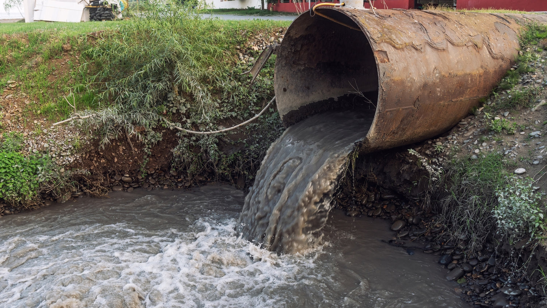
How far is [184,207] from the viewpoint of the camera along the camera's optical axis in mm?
5609

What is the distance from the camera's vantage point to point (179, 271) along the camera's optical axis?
403 cm

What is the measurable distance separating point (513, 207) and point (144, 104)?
198 inches

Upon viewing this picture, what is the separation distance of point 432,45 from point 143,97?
4175mm

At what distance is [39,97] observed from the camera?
244 inches

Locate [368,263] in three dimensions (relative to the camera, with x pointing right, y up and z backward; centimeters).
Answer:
(101, -117, -415)

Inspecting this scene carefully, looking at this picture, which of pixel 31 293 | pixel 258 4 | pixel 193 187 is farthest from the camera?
pixel 258 4

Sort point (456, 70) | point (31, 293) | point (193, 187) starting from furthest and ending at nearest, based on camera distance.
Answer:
point (193, 187)
point (456, 70)
point (31, 293)

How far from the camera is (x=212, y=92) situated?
637cm

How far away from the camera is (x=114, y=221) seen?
520 cm

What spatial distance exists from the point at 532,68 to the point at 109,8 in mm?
12350

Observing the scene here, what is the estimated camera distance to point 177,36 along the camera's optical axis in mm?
6055

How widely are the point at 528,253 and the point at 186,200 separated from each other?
14.1 ft

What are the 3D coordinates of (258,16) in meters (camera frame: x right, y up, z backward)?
(-0.56, 5.26, -14.84)

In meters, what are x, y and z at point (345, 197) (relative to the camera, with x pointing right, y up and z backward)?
(0.99, -0.61, -5.34)

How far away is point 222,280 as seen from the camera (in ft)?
12.8

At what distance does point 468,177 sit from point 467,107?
1090 mm

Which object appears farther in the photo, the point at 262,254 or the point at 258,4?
the point at 258,4

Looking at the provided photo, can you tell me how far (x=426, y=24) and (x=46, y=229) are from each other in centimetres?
525

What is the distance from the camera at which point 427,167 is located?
4.55 meters

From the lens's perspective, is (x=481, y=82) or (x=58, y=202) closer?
(x=481, y=82)

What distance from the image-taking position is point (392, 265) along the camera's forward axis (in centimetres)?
412

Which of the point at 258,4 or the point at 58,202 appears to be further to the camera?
the point at 258,4
